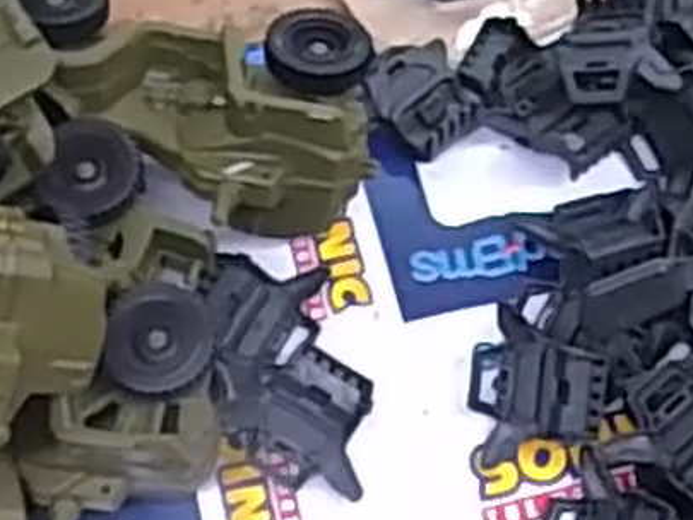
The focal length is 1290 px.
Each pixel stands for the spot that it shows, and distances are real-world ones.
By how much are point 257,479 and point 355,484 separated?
4.1cm

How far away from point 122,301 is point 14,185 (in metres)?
0.061

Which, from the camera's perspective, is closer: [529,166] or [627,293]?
[627,293]

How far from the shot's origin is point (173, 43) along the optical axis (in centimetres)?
55.0

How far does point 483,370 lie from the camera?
1.789 ft

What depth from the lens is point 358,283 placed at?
22.60 inches

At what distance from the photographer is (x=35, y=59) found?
0.469m

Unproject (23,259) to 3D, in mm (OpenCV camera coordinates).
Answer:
(-104, 0, 416)

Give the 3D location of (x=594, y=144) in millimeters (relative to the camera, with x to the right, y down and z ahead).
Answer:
(114, -53, 588)

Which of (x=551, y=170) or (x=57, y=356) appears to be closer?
(x=57, y=356)

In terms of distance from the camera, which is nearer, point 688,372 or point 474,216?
point 688,372

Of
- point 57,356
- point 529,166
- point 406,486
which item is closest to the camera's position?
point 57,356

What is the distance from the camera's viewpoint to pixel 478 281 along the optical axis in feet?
1.883

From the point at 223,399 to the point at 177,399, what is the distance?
0.054m

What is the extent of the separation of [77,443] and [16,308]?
0.249 feet

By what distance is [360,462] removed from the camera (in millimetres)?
544

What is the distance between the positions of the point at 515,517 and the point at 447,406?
5.5 cm

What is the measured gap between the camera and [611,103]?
1.883ft

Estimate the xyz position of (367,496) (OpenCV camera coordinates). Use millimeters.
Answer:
(9, 99, 539)

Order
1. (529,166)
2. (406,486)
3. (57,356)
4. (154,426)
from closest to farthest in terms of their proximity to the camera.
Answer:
(57,356)
(154,426)
(406,486)
(529,166)

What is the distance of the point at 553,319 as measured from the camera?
0.550 m

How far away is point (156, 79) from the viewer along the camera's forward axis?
0.554m

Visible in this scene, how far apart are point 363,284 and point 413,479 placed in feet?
0.294
